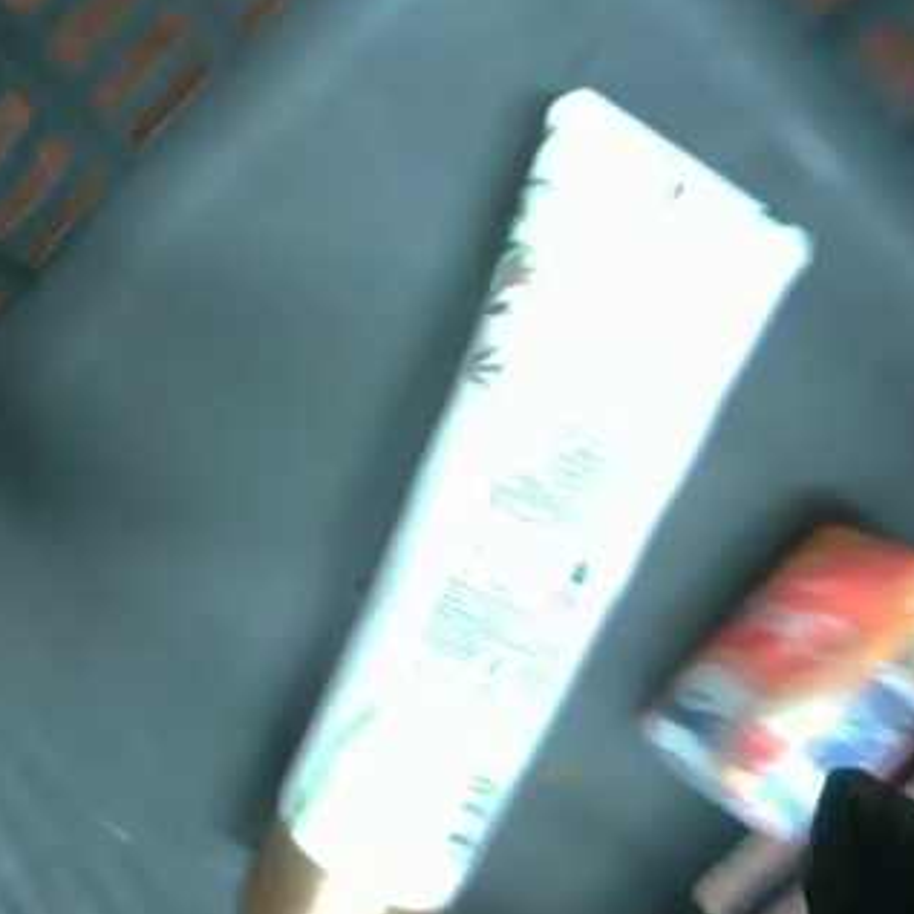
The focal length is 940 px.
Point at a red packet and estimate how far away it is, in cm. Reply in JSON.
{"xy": [843, 676], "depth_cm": 20.3}
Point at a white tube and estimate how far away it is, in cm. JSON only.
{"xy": [540, 517], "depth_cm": 20.6}
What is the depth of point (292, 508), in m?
0.247
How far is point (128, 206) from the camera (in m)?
0.232
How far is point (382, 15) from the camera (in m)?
0.230
